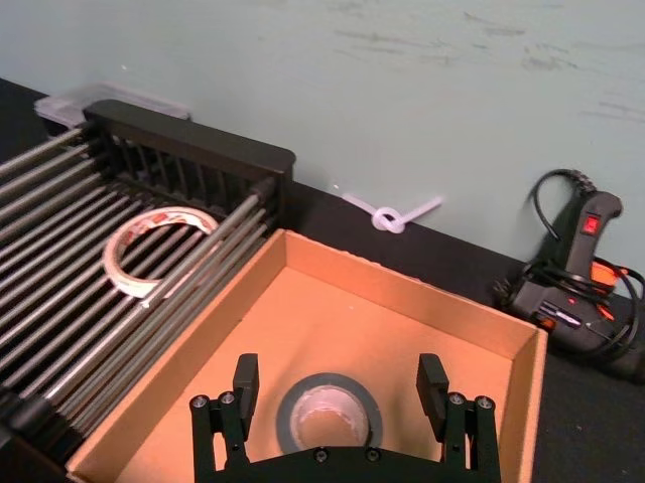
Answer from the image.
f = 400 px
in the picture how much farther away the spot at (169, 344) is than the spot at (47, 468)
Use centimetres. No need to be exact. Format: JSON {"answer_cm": 6}
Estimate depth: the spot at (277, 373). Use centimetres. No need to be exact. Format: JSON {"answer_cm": 27}
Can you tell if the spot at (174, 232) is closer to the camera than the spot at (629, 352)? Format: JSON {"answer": false}
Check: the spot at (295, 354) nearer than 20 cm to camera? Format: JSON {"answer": false}
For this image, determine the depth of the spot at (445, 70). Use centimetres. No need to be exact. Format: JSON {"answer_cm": 28}
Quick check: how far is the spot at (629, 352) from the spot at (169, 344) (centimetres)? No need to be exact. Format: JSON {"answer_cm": 29}
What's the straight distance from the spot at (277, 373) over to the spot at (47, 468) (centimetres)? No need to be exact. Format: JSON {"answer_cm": 13}
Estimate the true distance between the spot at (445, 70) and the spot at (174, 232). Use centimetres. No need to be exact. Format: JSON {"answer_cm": 26}
